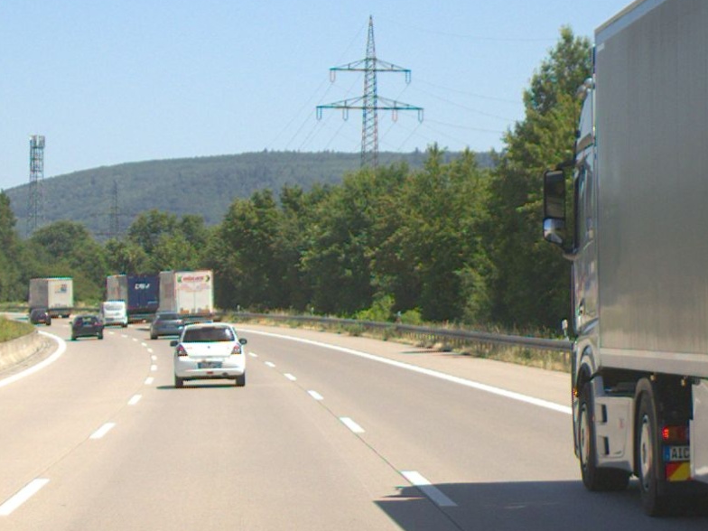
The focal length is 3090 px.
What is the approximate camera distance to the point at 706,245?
865 inches

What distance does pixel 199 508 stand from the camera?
24.7m

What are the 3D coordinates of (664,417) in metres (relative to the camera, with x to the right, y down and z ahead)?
(2.43, 1.18, 24.32)

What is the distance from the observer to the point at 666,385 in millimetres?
25099

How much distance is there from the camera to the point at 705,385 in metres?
22.6

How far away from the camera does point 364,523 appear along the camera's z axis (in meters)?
22.6

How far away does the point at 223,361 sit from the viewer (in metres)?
71.3

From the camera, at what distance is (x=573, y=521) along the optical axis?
22.5 metres

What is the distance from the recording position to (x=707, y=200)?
21.9 metres

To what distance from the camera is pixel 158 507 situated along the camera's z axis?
2528 centimetres
